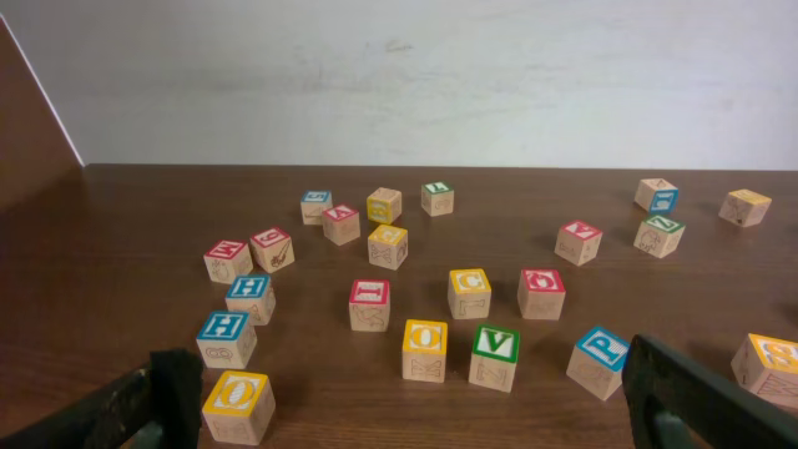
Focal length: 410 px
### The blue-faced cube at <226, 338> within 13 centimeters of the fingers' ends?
No

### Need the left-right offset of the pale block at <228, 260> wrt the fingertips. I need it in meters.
0.155 meters left

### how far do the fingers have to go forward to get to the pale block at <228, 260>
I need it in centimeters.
About 24.4 centimeters

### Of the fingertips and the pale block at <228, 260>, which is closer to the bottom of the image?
The fingertips

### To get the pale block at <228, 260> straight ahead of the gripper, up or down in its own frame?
Down

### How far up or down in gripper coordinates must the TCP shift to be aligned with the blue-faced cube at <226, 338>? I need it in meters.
0.125 meters down

